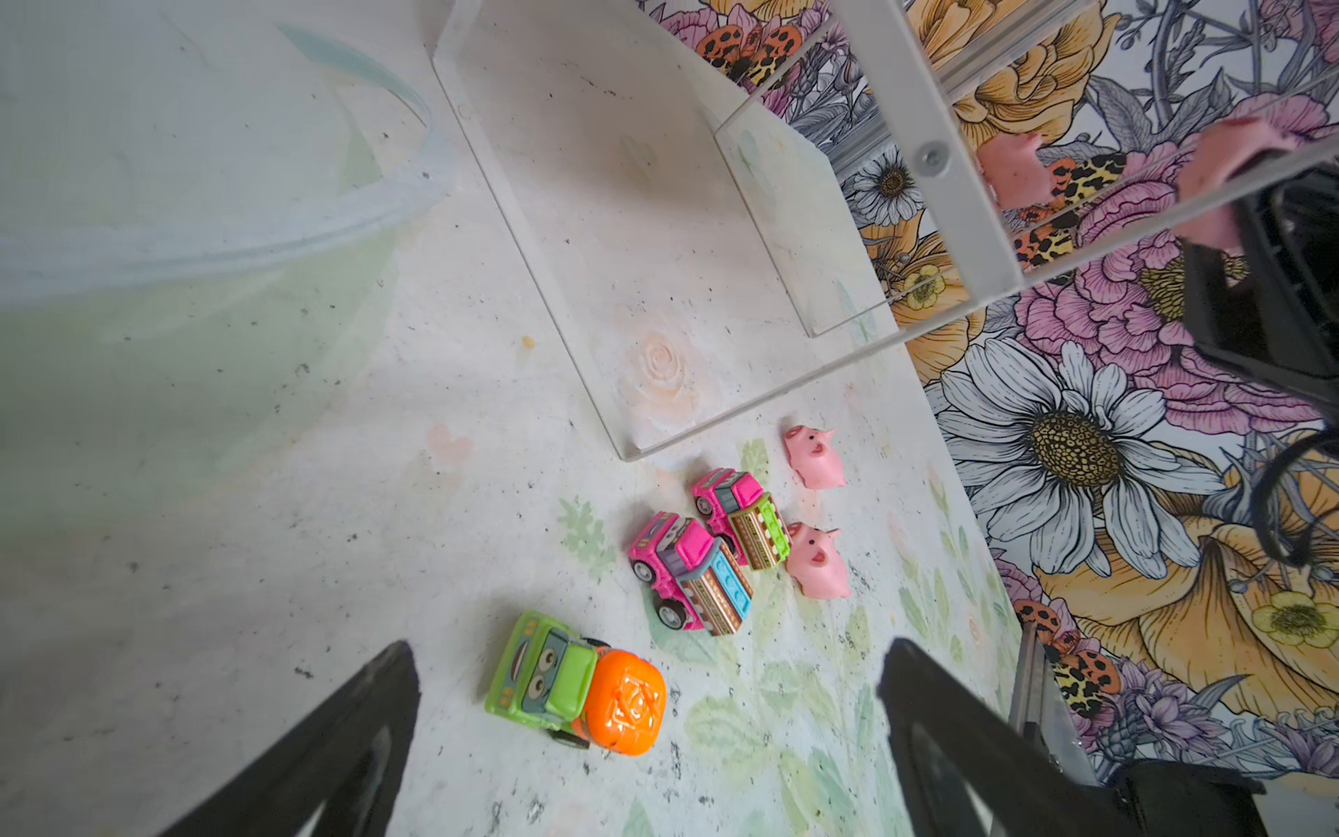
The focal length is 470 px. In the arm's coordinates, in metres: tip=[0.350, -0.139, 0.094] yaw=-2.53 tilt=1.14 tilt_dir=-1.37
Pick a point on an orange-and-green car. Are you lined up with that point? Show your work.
Orange-and-green car: at (574, 687)
Where the gripper would land if lowered straight down: (469, 682)
Error right in the picture: about 0.021 m
Error up in the picture: about -0.001 m
Picture right, in the arm's axes = (cos(yaw), sin(yaw)) = (cos(-2.53), sin(-2.53)) = (-0.819, -0.574)
Picture up, in the arm's axes = (-sin(yaw), cos(yaw)) = (0.574, -0.819)
Move = error right * picture right + error up * picture up = 0.021 * (-0.819, -0.574) + (-0.001) * (0.574, -0.819) = (-0.018, -0.011) m
New position = tip + move = (0.350, -0.139) + (-0.018, -0.011) = (0.332, -0.150) m
Length of the move = sqrt((-0.018)^2 + (-0.011)^2) = 0.021 m
Lined up (within 0.02 m)? 0.021 >= 0.02, so no
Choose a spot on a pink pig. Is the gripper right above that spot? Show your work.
Pink pig: at (816, 565)
Where the gripper would land if lowered straight down: (469, 682)
Error right in the picture: about 0.196 m
Error up in the picture: about 0.058 m
Picture right, in the arm's axes = (cos(yaw), sin(yaw)) = (cos(-2.53), sin(-2.53)) = (-0.819, -0.574)
Picture up, in the arm's axes = (-sin(yaw), cos(yaw)) = (0.574, -0.819)
Move = error right * picture right + error up * picture up = 0.196 * (-0.819, -0.574) + 0.058 * (0.574, -0.819) = (-0.127, -0.160) m
New position = tip + move = (0.350, -0.139) + (-0.127, -0.160) = (0.223, -0.299) m
Length of the move = sqrt((-0.127)^2 + (-0.160)^2) = 0.204 m
Lined up (within 0.02 m)? 0.204 >= 0.02, so no
